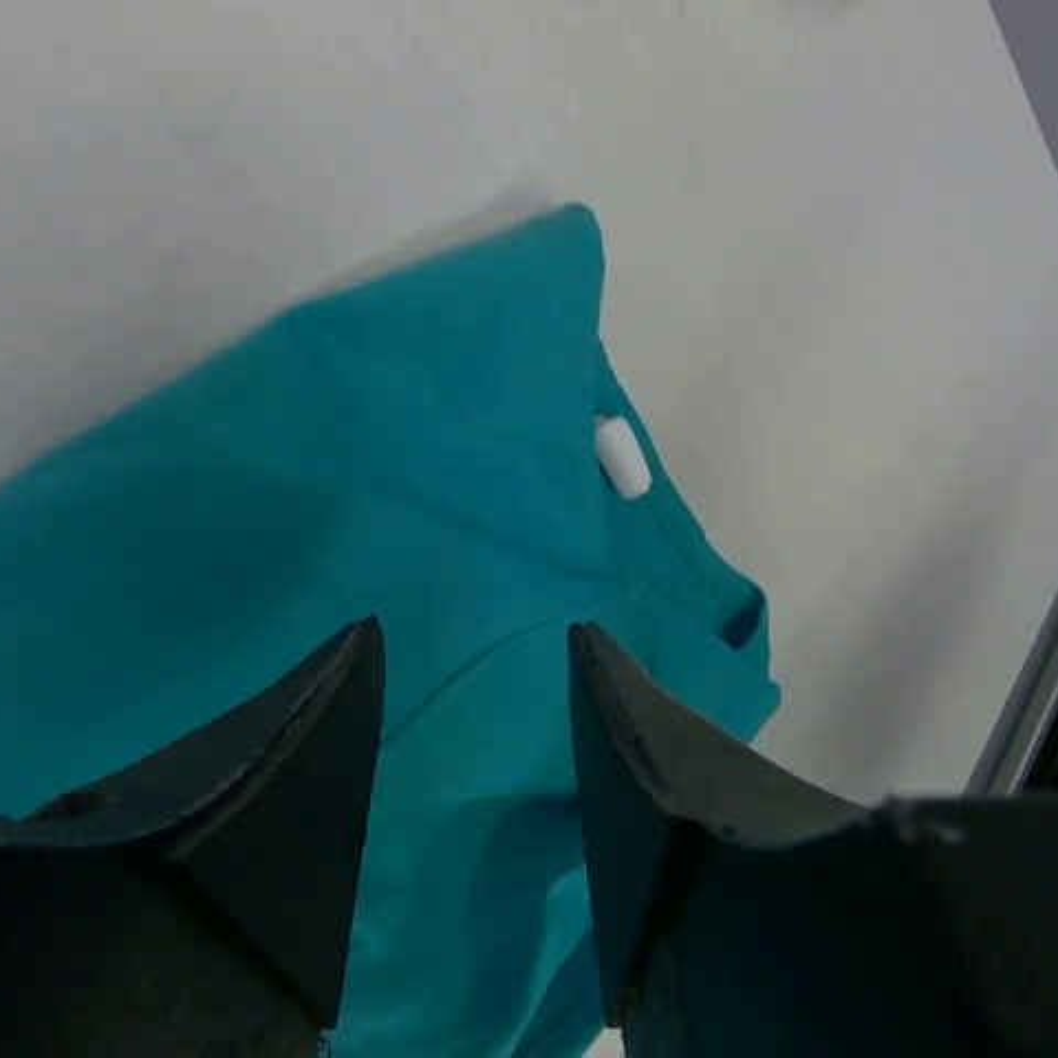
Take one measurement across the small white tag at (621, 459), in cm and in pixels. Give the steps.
True size: about 2.9 cm
Edges: (604, 414), (637, 498)
Size in the image = sqrt((637 - 604)^2 + (498 - 414)^2) = 90 px
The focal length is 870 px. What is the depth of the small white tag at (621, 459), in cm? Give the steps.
Distance = focal length * true size / size in the image = 870 * 2.9 / 90 = 28.0 cm
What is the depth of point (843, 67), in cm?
33.5
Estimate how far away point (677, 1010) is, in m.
0.067
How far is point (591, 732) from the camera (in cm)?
10.8
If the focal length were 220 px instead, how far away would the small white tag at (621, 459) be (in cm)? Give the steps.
Distance = focal length * true size / size in the image = 220 * 2.9 / 90 = 7.1 cm
